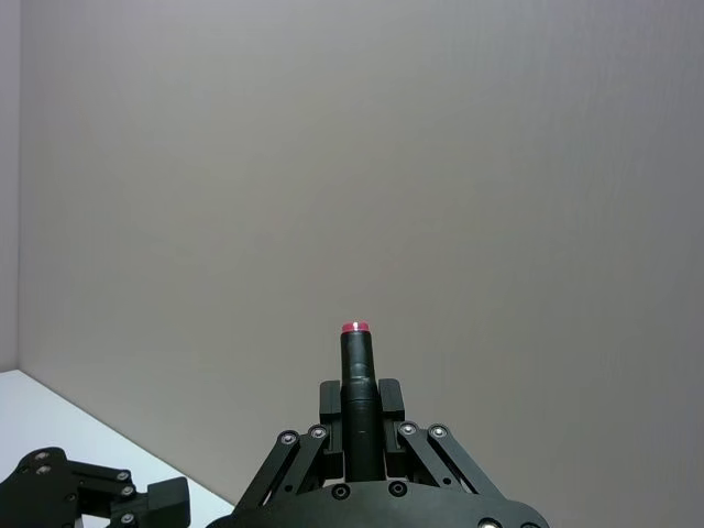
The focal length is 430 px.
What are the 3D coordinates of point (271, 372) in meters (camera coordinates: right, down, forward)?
(-0.076, 0.105, 0.419)

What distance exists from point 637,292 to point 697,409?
0.070 metres

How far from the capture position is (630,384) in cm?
25.5

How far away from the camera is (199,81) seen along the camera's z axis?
44.4cm

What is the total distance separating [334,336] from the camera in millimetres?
375

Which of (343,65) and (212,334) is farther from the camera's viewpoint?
(212,334)

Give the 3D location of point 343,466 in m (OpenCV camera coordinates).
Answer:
(-0.002, 0.065, 0.138)

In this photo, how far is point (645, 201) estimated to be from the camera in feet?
0.807

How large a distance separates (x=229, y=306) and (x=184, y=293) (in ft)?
0.234

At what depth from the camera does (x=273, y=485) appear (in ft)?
0.403

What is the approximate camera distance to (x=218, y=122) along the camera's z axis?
43.3cm

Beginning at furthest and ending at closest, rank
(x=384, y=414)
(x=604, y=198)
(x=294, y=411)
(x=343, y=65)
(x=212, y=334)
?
1. (x=212, y=334)
2. (x=294, y=411)
3. (x=343, y=65)
4. (x=604, y=198)
5. (x=384, y=414)

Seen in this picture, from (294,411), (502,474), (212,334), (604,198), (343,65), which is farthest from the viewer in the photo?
(212,334)

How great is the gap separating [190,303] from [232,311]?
0.214 ft

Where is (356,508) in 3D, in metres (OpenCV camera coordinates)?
(0.002, 0.056, 0.098)

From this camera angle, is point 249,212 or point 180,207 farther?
point 180,207

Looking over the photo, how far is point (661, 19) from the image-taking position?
0.235 metres

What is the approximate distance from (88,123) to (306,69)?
37.0 centimetres

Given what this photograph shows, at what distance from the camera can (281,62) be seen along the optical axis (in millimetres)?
385

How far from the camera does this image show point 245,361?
0.437 m

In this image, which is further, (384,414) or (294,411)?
(294,411)

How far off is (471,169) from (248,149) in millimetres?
219

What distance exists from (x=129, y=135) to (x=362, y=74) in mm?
326
